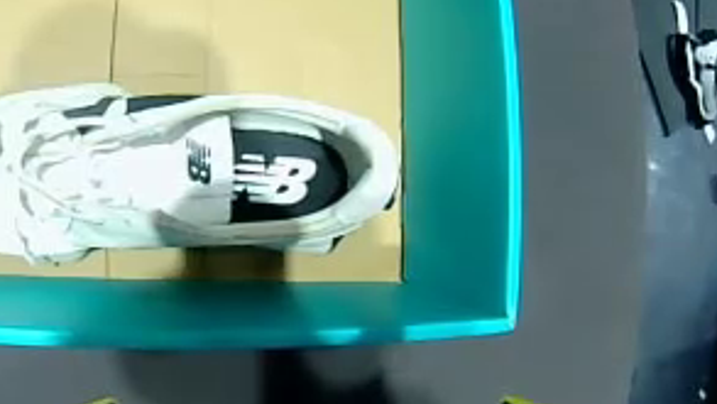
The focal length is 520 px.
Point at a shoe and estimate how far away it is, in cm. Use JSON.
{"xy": [57, 175], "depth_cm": 24.6}
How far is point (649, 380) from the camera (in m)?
1.418
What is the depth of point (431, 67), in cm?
32.3
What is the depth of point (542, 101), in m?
0.407
